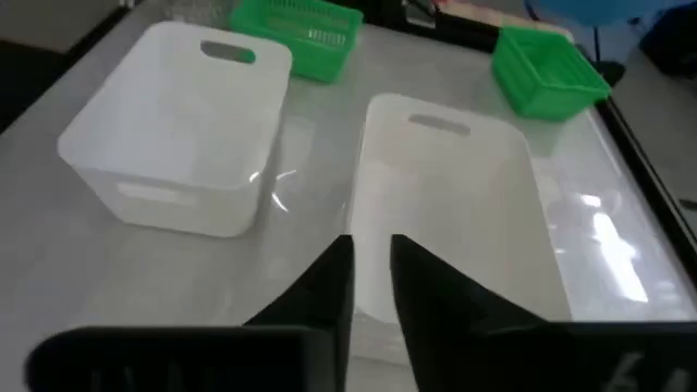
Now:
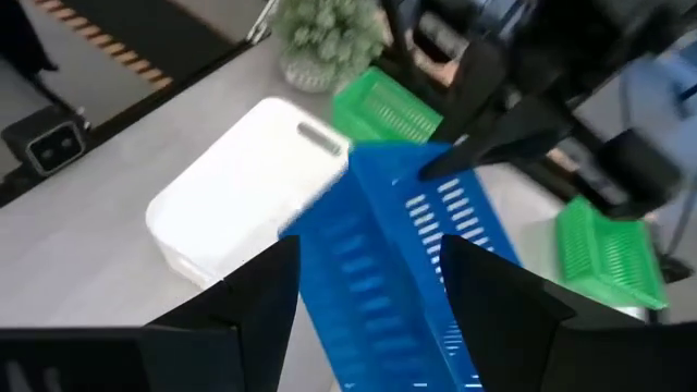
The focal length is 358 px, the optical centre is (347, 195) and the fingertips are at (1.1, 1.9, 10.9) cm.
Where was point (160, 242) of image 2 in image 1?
[90, 171]
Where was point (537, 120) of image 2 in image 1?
out of view
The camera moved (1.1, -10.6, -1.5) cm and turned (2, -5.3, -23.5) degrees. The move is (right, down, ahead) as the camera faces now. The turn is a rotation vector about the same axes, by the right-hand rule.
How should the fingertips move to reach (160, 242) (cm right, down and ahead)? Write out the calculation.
Same point in image 1: (90, 171)
Lens distortion: small
Without the rotation = (90, 171) rotated by (-2, 5.3, 23.5) degrees = (164, 96)
Disparity in y = 96 − 242 = -146 px
Pixels from centre = 96 − 195 = -99 px
Depth = (focal length × move down − pixels from centre × move ahead) ÷ disparity = (358 × (-10.6) − (-99) × (-1.5)) ÷ (-146) = (-3794.8 − 148.5) ÷ (-146) = -3943.3 ÷ (-146) = 27.0 cm
Right of the camera = (x − centre x) × depth ÷ focal length = (160 − 347) × 27.0 ÷ 358 = -14.1 cm
Down from the camera = (y − centre y) × depth ÷ focal length = (242 − 195) × 27.0 ÷ 358 = 3.5 cm
Offset = (right, down, depth) − fingertips = (-14.1, 3.5, 27.0) − (1.1, 1.9, 10.9) = (-15.2, 1.6, 16.1) cm
If I closed now, would that point be between the fingertips? no
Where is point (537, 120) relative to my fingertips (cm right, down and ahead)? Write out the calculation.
Same point in image 1: out of view, so can't triangulate
Depth ≈ 18.6 cm
Right of the camera = (x − centre x) × depth ÷ focal length = (537 − 347) × 18.6 ÷ 358 = 9.9 cm
Down from the camera = (y − centre y) × depth ÷ focal length = (120 − 195) × 18.6 ÷ 358 = -3.9 cm
Offset = (right, down, depth) − fingertips = (9.9, -3.9, 18.6) − (1.1, 1.9, 10.9) = (8.8, -5.8, 7.7) cm
If I closed now, would that point be between the fingertips? no
